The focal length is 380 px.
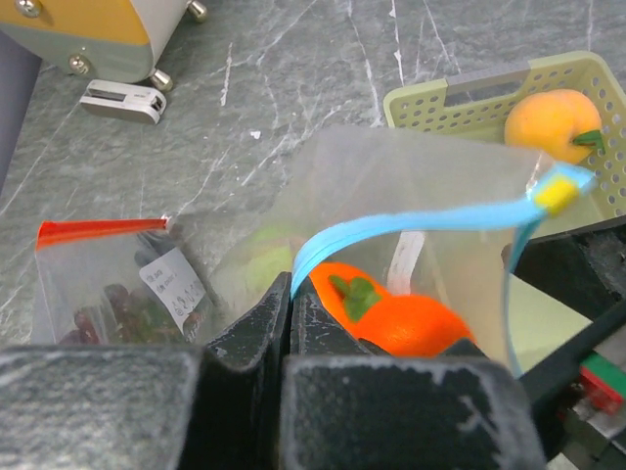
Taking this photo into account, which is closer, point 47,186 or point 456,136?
point 456,136

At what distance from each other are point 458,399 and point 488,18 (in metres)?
0.584

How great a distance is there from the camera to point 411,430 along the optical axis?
33 millimetres

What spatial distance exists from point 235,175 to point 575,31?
1.487ft

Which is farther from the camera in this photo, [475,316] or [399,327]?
[475,316]

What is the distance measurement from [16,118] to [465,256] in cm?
60.7

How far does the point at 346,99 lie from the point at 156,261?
0.971 ft

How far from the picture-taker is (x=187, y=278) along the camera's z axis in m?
0.355

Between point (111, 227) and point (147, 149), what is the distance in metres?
0.248

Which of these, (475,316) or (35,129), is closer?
(475,316)

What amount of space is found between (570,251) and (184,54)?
52.4 cm

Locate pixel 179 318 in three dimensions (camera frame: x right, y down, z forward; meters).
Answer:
(-0.101, 0.062, 0.292)

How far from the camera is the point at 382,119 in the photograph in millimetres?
451

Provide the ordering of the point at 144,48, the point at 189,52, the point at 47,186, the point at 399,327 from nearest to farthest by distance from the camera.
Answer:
the point at 399,327 < the point at 144,48 < the point at 47,186 < the point at 189,52

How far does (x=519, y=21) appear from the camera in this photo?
18.99 inches

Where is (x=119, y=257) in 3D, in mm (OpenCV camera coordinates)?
(-132, 13, 262)

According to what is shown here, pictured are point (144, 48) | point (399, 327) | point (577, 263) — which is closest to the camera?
point (577, 263)

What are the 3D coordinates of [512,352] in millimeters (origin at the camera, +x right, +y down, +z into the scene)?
(179, 102, 340)

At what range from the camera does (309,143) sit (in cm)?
44.7

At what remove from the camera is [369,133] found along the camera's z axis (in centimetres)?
43.6

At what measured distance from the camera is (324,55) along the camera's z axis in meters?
0.495

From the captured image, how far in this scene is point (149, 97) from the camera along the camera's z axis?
0.466m

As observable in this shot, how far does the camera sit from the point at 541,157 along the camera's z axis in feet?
1.153
